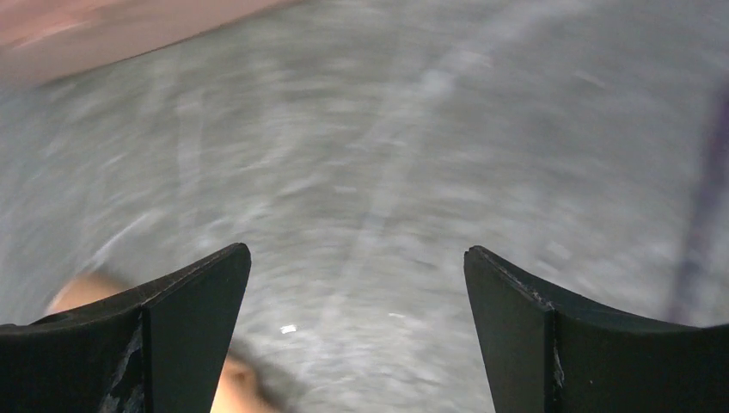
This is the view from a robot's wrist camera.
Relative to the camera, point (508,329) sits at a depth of 10.1 centimetres.
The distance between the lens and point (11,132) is 43.1 centimetres.
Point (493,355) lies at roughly 11.4 centimetres from the camera.
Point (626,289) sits 24.7 centimetres from the camera.
